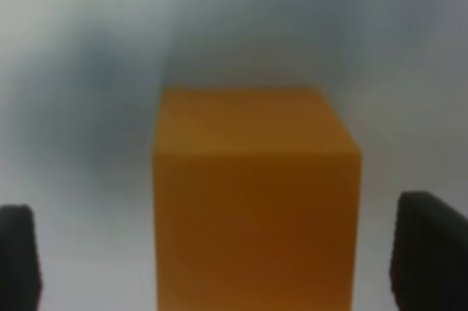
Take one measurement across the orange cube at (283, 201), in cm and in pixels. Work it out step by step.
Real size ≈ 3.7 cm
Endpoints: (155, 201), (358, 201)
Size in the image = 358 − 155 = 203 px
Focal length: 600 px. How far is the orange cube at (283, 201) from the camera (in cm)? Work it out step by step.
Distance from the camera = focal length × real size ÷ size in the image = 600 × 3.7 ÷ 203 = 10.9 cm
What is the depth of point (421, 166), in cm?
15.2
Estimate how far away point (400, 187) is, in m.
0.153
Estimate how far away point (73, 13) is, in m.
0.143
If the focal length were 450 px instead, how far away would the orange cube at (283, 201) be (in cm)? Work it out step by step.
Distance from the camera = focal length × real size ÷ size in the image = 450 × 3.7 ÷ 203 = 8.2 cm
